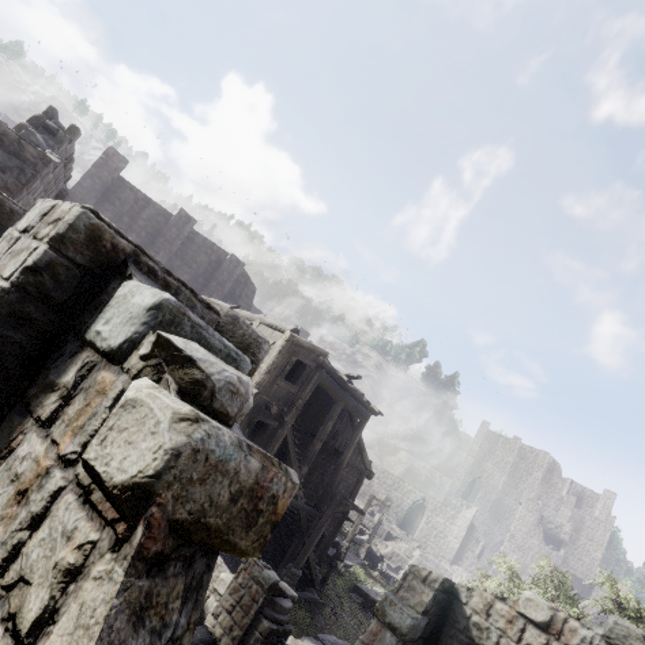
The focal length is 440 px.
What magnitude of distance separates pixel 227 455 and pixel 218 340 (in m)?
0.99

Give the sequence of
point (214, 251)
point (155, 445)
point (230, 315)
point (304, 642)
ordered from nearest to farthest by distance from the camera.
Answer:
point (155, 445) → point (230, 315) → point (304, 642) → point (214, 251)

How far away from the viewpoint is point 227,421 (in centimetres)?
228

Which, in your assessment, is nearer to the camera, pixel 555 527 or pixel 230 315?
pixel 230 315

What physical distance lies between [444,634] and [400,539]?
36422 millimetres

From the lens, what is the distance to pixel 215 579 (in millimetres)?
12697

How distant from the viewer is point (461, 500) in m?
58.7

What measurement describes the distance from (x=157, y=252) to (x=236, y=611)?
74.7 ft

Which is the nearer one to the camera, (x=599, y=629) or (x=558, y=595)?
(x=599, y=629)

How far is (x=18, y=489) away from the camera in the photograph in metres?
2.25

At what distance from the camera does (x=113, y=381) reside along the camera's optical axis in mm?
2336

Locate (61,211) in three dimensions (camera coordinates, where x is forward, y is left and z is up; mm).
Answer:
(3234, 1776, 754)

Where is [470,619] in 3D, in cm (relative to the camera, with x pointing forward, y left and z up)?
(854, -307, -615)

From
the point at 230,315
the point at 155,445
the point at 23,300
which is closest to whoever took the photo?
the point at 155,445

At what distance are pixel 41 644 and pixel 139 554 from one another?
428mm

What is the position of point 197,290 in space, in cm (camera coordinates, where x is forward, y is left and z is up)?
(3087, 831, 207)

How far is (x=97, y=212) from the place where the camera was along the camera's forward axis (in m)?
3.10

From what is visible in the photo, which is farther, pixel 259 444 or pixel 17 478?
pixel 259 444

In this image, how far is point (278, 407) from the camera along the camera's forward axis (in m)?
17.6

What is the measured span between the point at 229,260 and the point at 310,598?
21.5 metres

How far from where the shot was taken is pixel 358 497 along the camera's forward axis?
46.8 meters

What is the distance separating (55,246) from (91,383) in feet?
3.45

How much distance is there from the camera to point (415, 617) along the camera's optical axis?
798cm
